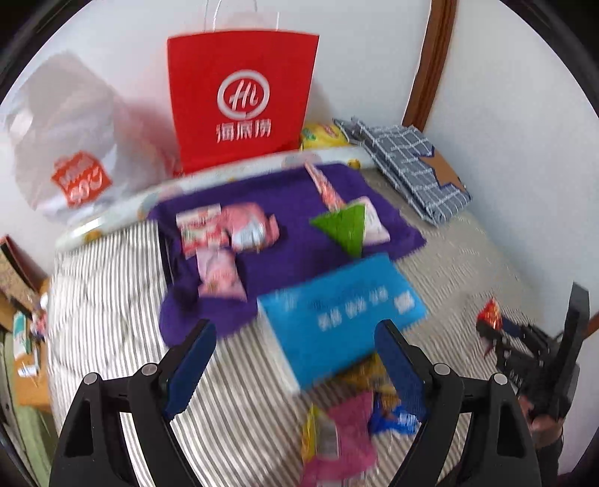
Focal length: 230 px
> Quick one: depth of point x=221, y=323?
20.4 centimetres
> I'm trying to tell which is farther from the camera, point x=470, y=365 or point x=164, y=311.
Point x=470, y=365
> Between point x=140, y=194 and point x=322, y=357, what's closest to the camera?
Point x=322, y=357
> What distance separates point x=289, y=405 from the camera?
19.2 centimetres
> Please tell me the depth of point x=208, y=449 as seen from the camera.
15.2 centimetres
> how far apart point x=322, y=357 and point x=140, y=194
33.2 centimetres
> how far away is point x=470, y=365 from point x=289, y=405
24.9 centimetres
